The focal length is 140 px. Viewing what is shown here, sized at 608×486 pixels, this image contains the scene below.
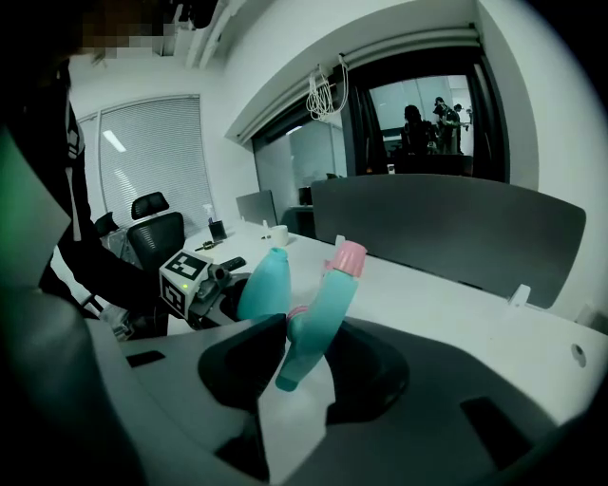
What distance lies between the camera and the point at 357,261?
2.74 inches

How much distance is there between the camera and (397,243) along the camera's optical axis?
0.355m

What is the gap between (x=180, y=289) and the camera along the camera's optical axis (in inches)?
5.99

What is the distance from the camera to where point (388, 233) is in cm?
36.7

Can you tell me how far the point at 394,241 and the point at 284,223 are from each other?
1.813 metres

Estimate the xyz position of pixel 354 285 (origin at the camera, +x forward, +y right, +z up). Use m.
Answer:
(0.068, 0.024, -0.021)

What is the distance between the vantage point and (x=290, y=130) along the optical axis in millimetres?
1226

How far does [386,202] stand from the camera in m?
0.342

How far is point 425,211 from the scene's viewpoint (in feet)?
0.894

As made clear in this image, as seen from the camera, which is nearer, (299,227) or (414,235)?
(414,235)

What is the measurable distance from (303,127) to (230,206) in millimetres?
1153

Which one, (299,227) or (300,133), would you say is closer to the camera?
(300,133)

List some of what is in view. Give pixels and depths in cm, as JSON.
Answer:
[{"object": "bottle", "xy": [264, 282], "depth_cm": 19.4}]

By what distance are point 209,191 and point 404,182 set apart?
68.17 inches

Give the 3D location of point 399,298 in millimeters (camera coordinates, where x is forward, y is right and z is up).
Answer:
(271, 204, -121)

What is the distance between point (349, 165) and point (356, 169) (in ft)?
0.165

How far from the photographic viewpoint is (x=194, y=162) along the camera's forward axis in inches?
46.21

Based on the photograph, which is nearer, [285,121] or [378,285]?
[378,285]
